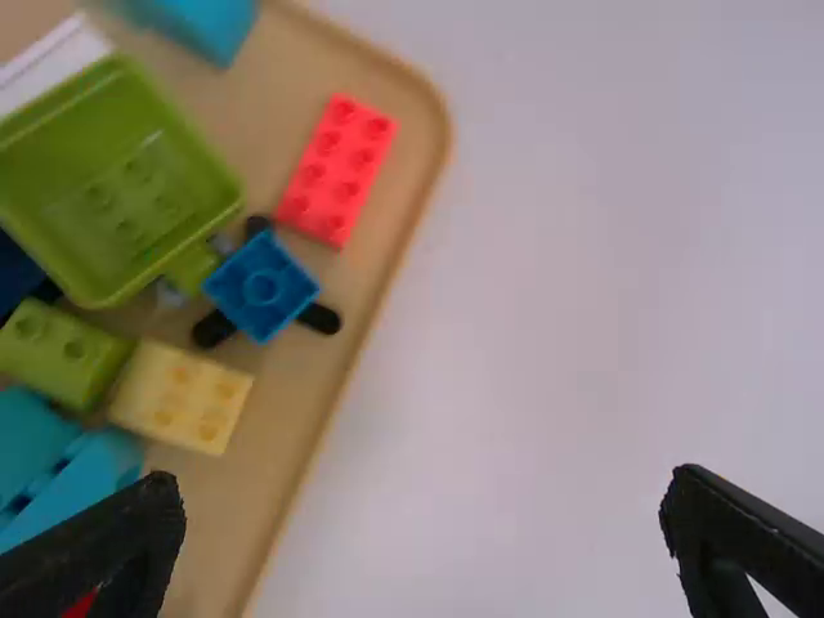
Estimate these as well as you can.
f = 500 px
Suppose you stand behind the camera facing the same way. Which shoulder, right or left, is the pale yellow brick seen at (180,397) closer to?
Left

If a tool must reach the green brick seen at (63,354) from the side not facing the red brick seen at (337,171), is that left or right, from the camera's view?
Left

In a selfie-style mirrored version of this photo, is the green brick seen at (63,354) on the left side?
No

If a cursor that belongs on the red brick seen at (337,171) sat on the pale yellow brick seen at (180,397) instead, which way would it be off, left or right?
Left

